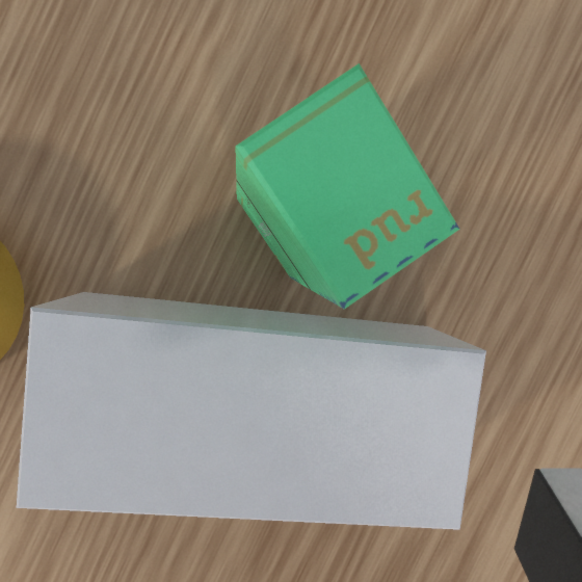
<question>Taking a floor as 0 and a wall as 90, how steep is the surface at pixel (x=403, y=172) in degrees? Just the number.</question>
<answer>0</answer>
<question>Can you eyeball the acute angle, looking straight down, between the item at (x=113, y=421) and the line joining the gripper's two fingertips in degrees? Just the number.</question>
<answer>7</answer>
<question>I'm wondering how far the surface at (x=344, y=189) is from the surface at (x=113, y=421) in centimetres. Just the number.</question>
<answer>7.8</answer>
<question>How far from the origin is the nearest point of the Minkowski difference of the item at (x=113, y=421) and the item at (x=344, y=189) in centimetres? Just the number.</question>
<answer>1.1</answer>
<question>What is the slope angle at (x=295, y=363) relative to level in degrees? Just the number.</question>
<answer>0</answer>
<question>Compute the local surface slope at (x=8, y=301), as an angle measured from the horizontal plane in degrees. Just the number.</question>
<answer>90</answer>
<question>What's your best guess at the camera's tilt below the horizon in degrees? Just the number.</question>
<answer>82</answer>
